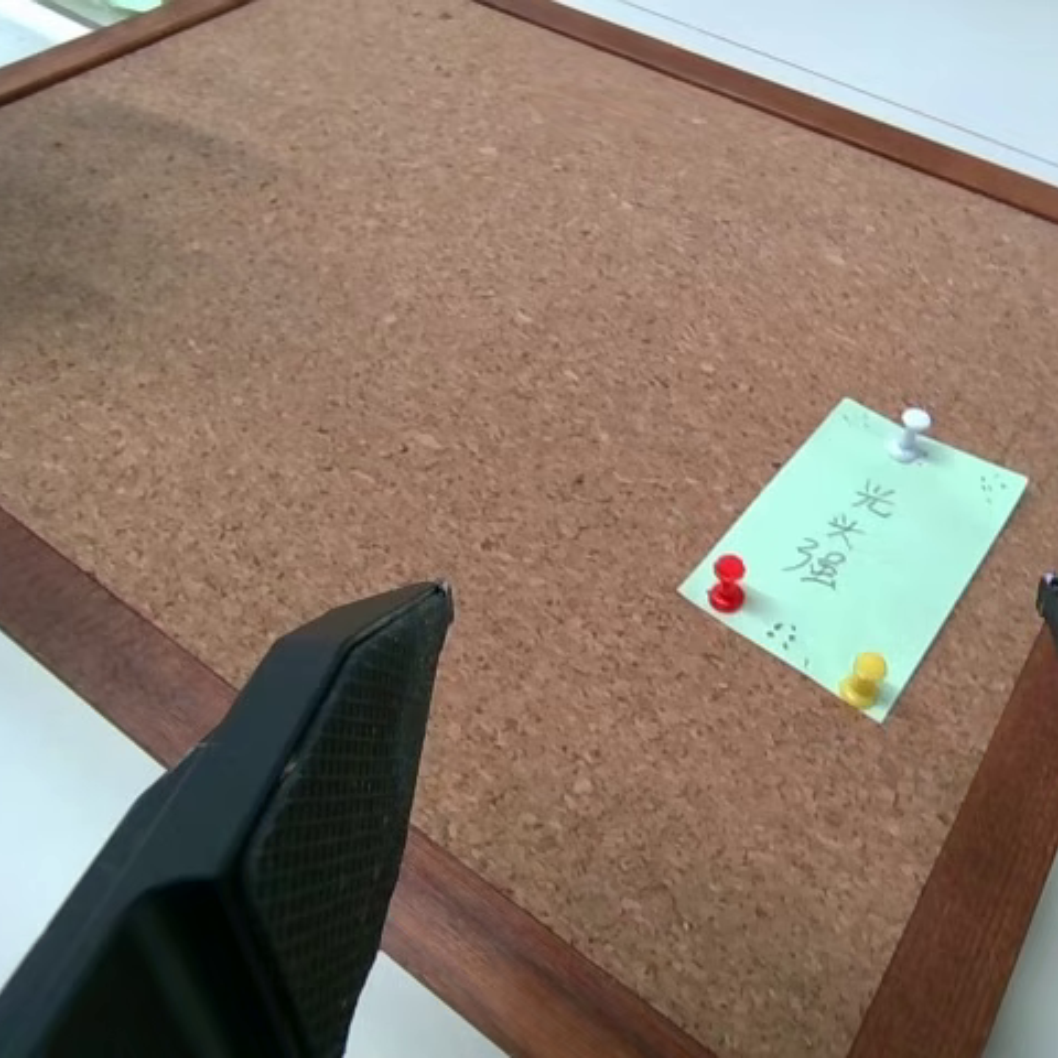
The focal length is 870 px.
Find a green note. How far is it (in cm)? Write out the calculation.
Position in the image: (854, 554)
Edges: (769, 483), (957, 603)
Size in the image = √((957 - 769)² + (603 - 483)²) = 223 px
True size ≈ 5.0 cm
Depth = focal length · true size / size in the image = 870 · 5.0 / 223 = 19.5 cm
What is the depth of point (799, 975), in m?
0.143
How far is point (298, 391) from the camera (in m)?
0.216
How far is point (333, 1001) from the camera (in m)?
0.068
